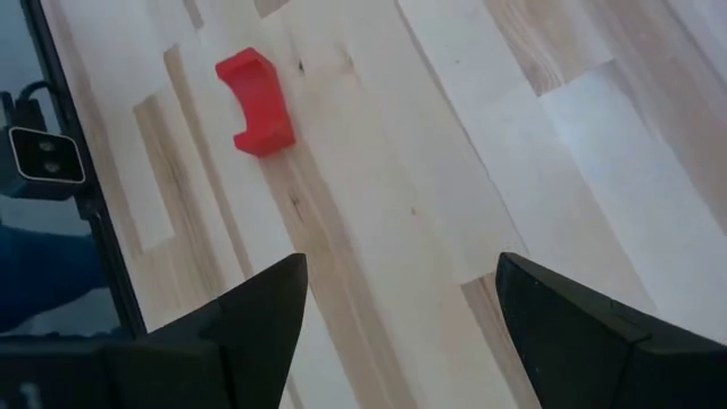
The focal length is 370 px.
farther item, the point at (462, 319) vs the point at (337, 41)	the point at (337, 41)
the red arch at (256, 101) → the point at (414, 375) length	20.3cm
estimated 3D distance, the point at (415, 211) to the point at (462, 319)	7.0cm
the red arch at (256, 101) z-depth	24.6cm
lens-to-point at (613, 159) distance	19.9cm
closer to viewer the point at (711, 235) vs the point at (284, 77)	the point at (711, 235)
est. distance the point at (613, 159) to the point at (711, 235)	5.9cm
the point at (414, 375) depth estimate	22.2cm
